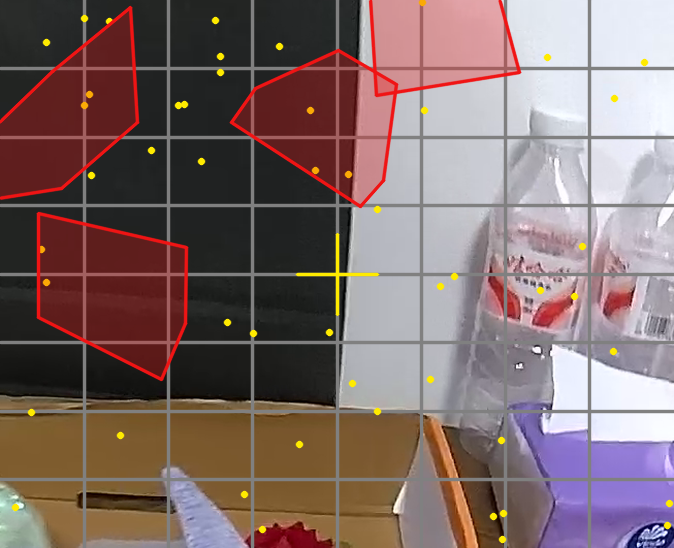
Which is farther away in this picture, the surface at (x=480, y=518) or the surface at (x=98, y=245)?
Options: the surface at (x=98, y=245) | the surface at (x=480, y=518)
the surface at (x=480, y=518)
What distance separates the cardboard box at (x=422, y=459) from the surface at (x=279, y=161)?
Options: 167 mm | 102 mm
167 mm
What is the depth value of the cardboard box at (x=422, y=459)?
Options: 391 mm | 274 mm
391 mm
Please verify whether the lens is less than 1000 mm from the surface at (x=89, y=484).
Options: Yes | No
Yes
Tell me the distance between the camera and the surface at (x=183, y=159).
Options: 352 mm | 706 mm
352 mm
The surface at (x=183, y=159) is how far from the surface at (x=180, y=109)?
24 mm
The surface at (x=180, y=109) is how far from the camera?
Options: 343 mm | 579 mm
343 mm
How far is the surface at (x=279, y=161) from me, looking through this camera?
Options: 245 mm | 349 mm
349 mm
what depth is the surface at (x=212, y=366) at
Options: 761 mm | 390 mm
390 mm
